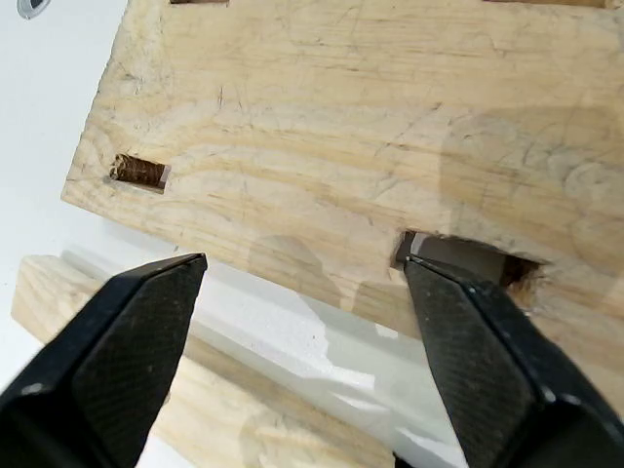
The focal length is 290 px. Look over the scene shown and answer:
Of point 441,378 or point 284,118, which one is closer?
point 441,378

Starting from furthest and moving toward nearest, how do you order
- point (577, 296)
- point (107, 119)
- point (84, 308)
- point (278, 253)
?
1. point (107, 119)
2. point (278, 253)
3. point (577, 296)
4. point (84, 308)

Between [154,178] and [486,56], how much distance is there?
15.0cm

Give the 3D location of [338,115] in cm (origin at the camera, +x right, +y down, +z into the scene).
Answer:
(1.0, -5.1, 11.3)

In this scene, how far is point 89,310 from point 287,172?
0.265ft

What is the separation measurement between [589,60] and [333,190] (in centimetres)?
8.7

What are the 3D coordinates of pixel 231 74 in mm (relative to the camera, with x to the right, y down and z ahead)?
(-36, -78, 132)

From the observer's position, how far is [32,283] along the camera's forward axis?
16.6 cm

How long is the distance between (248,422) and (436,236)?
105 mm

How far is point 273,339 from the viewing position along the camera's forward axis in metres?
0.140

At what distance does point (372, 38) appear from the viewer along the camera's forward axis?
0.111 meters

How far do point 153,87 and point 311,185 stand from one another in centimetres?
10.1

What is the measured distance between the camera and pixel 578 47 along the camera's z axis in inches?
3.50

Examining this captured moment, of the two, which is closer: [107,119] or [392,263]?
[392,263]

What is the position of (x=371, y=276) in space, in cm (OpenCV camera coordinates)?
(2.1, 1.0, 10.5)

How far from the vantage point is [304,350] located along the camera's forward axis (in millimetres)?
134

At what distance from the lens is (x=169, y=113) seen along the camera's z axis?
0.465 ft

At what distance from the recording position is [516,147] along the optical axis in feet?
0.301

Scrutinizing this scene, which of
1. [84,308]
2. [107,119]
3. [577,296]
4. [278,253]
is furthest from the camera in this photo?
[107,119]

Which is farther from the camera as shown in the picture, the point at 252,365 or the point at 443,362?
the point at 252,365

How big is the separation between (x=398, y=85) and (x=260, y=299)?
0.354ft

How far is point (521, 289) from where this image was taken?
8.8 cm

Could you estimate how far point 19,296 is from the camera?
17.0cm
